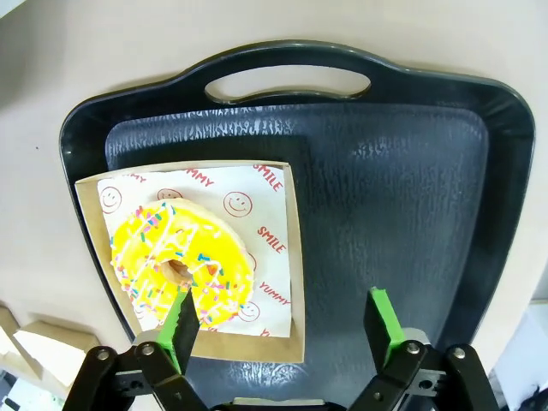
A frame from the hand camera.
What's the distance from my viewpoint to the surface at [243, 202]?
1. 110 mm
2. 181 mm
2.
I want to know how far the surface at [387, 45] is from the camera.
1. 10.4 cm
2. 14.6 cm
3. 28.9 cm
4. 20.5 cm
2.
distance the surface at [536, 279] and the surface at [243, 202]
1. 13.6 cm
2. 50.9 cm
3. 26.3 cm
3.
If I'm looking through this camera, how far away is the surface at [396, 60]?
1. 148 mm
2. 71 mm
1.
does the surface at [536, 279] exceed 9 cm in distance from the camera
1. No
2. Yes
2.
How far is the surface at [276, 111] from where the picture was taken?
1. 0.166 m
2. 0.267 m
1.
